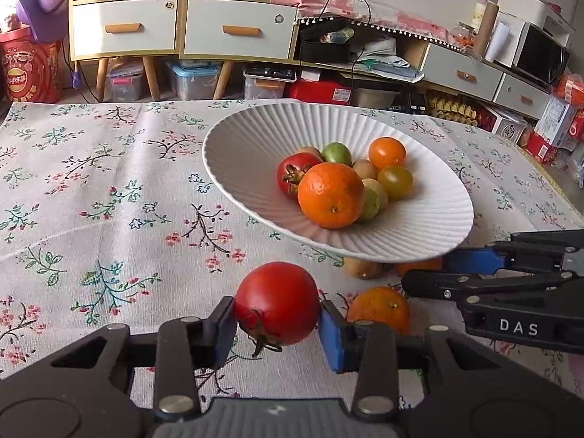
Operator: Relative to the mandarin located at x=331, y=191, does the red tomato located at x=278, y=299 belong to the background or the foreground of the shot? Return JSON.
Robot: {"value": "the foreground"}
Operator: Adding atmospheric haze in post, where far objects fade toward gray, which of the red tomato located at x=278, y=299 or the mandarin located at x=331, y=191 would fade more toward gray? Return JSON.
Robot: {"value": "the mandarin"}
